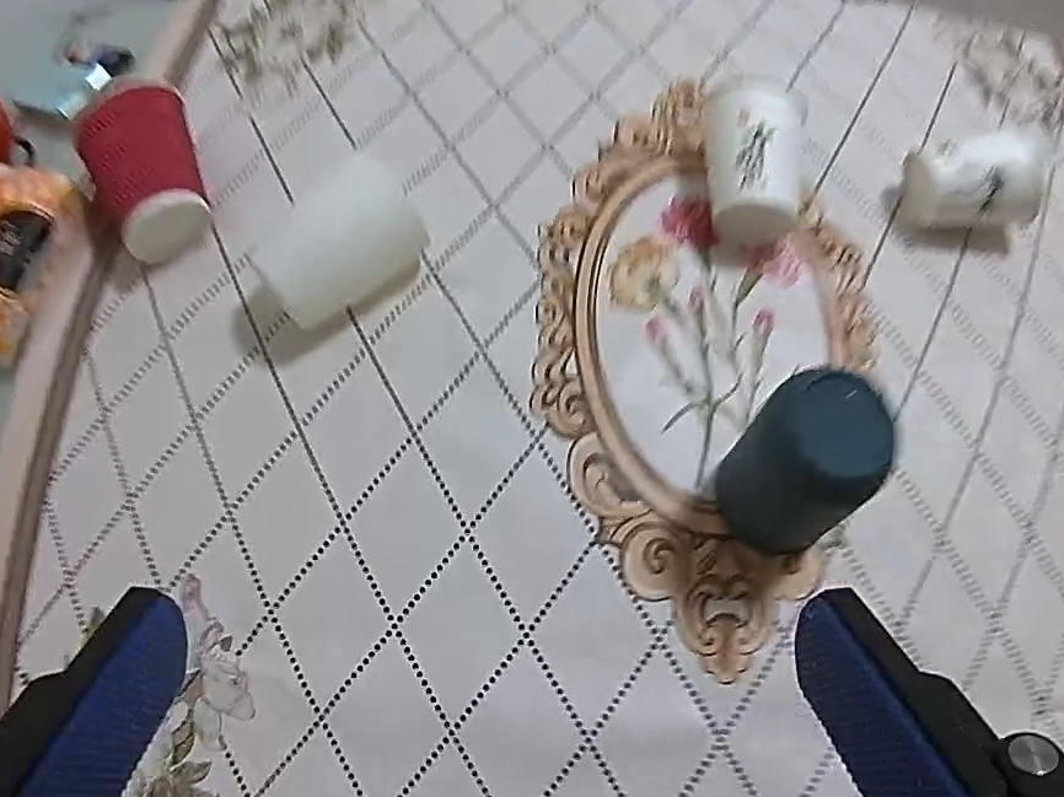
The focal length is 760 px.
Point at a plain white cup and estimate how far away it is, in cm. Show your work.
Pixel: (340, 258)
Endpoints: (275, 301), (405, 194)
Size in the image = √((405 - 275)² + (301 - 194)²) = 168 px
Actual size ≈ 9.4 cm
Depth = focal length × actual size / size in the image = 760 × 9.4 / 168 = 42.5 cm
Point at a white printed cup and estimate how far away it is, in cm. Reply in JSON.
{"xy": [752, 160], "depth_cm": 41.8}
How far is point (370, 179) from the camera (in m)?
0.410
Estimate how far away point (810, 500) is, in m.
0.305
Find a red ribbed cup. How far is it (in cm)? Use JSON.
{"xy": [144, 166], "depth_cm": 43.8}
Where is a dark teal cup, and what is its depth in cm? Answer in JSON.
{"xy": [804, 457], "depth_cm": 29.1}
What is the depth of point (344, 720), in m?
0.350
